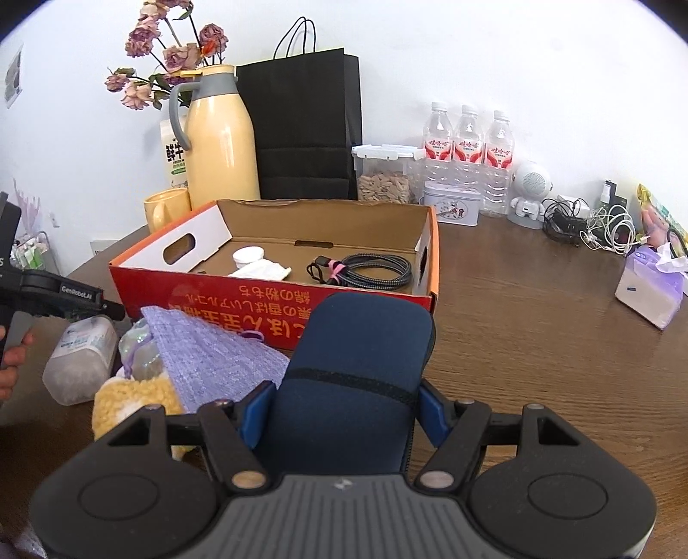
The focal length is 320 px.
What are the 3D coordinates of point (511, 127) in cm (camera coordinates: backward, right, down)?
(-51.1, 34.3, -37.6)

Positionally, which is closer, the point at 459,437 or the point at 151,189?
the point at 459,437

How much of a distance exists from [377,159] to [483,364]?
41.5 cm

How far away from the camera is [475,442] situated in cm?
7.0

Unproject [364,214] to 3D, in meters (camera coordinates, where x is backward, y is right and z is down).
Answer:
(-0.413, 0.027, -0.127)

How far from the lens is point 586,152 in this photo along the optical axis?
476 millimetres

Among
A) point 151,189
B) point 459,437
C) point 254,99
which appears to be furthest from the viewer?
point 151,189

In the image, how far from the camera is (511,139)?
499mm

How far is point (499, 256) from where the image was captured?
430mm

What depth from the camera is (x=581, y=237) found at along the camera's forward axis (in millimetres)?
498

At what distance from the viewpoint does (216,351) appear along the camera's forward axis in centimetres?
21.0

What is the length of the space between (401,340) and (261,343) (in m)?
0.156

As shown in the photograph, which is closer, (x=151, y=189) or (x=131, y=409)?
(x=131, y=409)

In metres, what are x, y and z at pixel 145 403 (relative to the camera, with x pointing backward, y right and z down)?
(-0.152, -0.114, 0.053)

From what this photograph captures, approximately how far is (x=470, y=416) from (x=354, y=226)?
37.4cm

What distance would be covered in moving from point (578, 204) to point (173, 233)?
72.1cm

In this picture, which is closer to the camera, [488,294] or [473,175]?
[488,294]

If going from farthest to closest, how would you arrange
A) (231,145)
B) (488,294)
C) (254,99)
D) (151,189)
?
(151,189) > (254,99) > (231,145) > (488,294)

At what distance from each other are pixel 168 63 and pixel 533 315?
29.24 inches

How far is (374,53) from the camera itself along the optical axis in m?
0.506

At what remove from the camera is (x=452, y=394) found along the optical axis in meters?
0.228

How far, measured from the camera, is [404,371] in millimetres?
119

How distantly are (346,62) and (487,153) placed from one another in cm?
31.7
